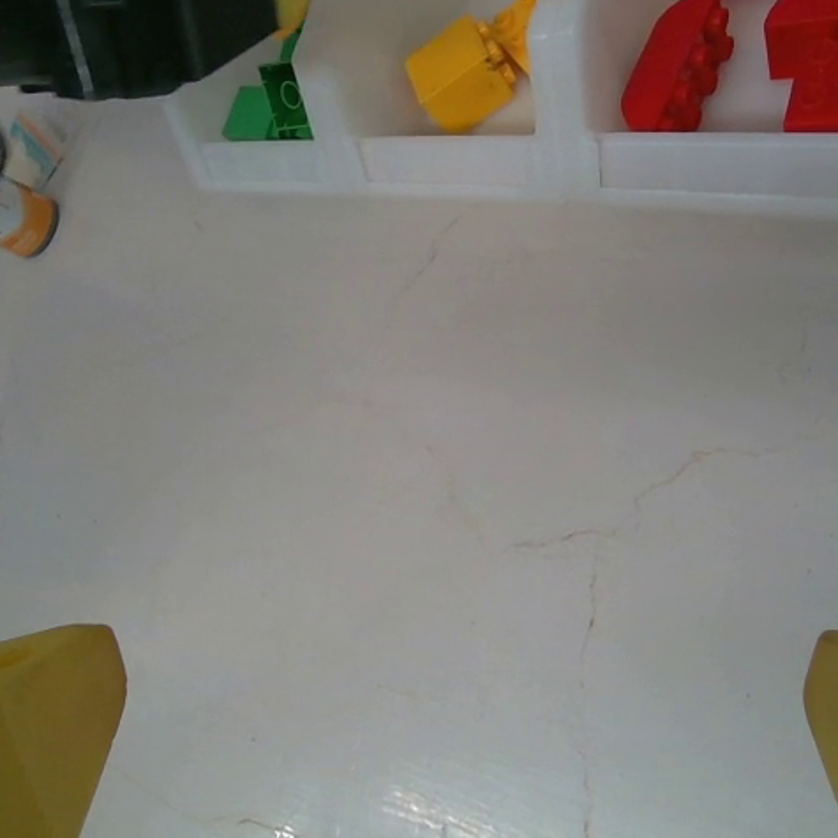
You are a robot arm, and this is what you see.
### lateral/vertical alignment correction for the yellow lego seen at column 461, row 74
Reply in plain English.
0.1 in left and 2.7 in up, then it's aligned.

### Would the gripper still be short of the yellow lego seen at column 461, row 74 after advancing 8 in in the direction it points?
Yes

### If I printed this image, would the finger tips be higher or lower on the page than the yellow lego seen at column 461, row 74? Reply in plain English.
In the image, the finger tips appear lower than the yellow lego seen at column 461, row 74.

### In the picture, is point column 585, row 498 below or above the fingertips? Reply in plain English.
Point column 585, row 498 appears above the fingertips in the picture.

